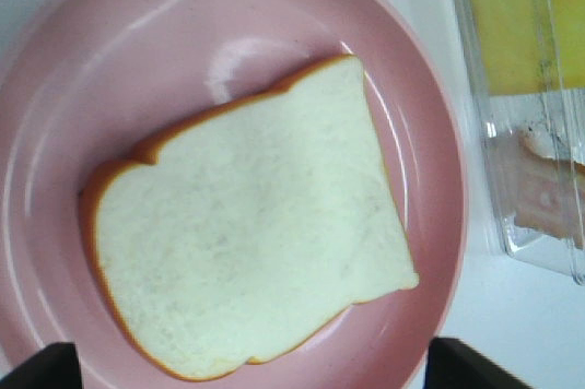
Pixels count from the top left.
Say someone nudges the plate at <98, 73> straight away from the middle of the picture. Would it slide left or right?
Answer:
left
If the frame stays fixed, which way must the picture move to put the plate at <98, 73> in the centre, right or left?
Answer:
right
